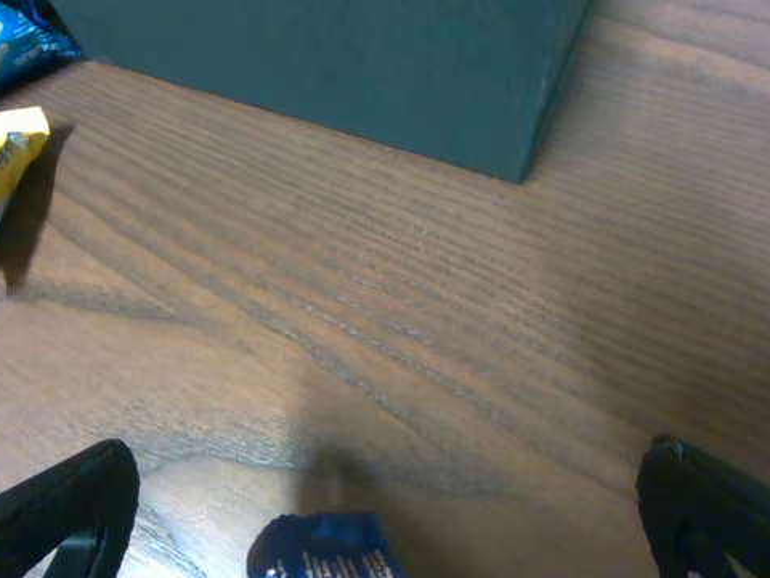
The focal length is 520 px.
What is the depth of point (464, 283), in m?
0.170
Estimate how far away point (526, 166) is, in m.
0.183
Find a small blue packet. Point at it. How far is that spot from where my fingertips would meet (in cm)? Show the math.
Where the fingertips would meet: pixel (382, 478), depth ≈ 9.5 cm
Small blue packet: pixel (321, 545), depth ≈ 11.8 cm
Ahead = object depth - fingertip depth = 11.8 - 9.5 = 2.3 cm
Right of the fingertips ≈ -1.4 cm
Down from the fingertips ≈ 2.4 cm
Straight-line distance = sqrt(ahead^2 + right^2 + down^2) = sqrt(2.3^2 + (-1.4)^2 + 2.4^2) = 3.6 cm
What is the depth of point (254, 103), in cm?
21.3
